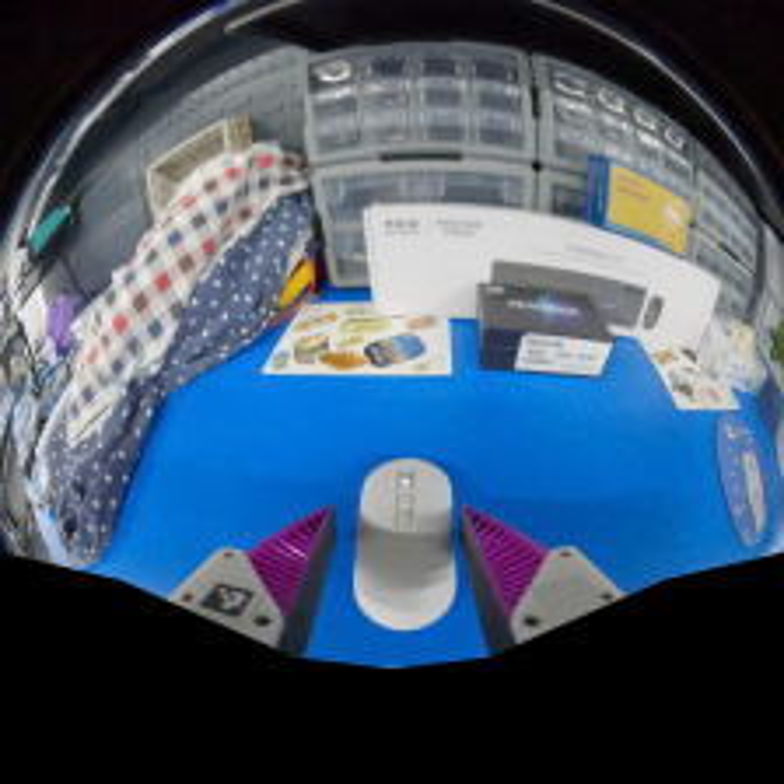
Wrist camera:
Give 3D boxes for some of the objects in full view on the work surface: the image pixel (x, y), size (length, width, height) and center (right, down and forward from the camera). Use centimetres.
white computer mouse: [404, 575], [11.7, 6.1, 2.6], [0.8, 9.6, 17.8] cm

